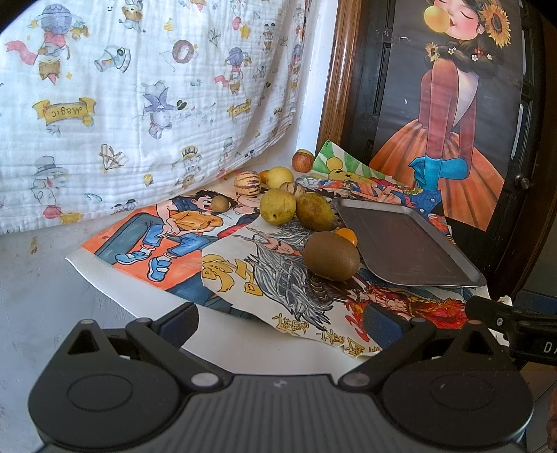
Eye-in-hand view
Let me know the depth of the point at (355, 151). (in mm) Tell me briefly.
Estimated at 983 millimeters.
The point at (380, 195) — depth? (in mm) Tell me briefly.
Close to 582 millimeters.
How far into the scene is the point at (261, 151), counting from the camera? (in mm) Tell me briefly.
563 millimeters or so.
Depth of the point at (97, 206) from the viewer? (in mm) Tell me briefly.
246 millimeters or so.
